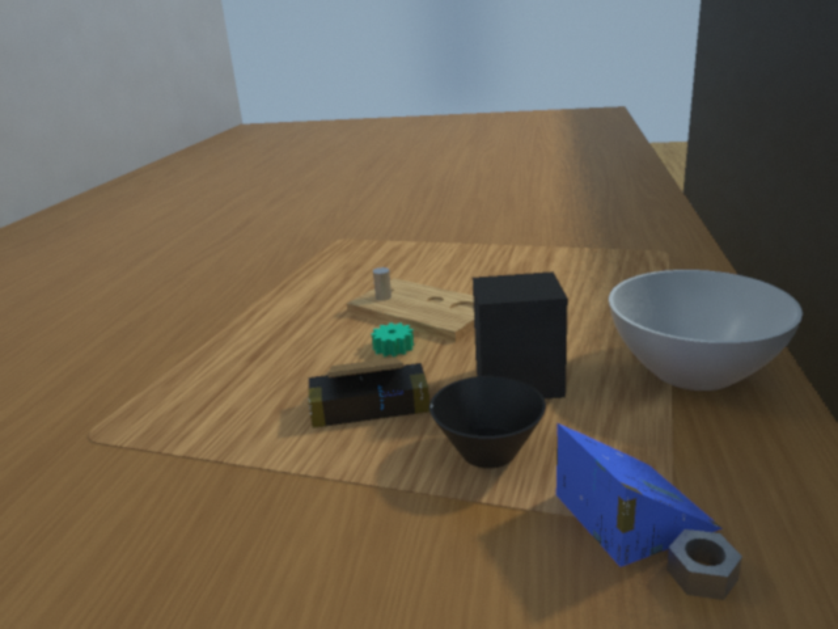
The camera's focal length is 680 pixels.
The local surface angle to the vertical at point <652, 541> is 0°.
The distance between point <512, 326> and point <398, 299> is 22.6 centimetres.
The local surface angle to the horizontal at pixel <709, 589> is 90°.
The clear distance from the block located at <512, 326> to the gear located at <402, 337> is 7.1 centimetres.
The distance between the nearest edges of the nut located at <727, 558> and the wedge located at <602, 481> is 0.4 centimetres.
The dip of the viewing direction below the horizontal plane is 25°.
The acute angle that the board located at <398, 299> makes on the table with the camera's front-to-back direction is 51°.
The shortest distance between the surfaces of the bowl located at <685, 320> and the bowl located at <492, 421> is 9.6 centimetres.
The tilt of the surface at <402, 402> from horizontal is 90°.
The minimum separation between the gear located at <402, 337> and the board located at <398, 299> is 1.9 centimetres.
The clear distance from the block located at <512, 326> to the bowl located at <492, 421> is 2.4 centimetres.
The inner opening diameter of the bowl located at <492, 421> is 7.6 centimetres.
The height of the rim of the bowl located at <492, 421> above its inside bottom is 3.3 centimetres.
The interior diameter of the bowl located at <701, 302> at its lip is 13.7 centimetres.
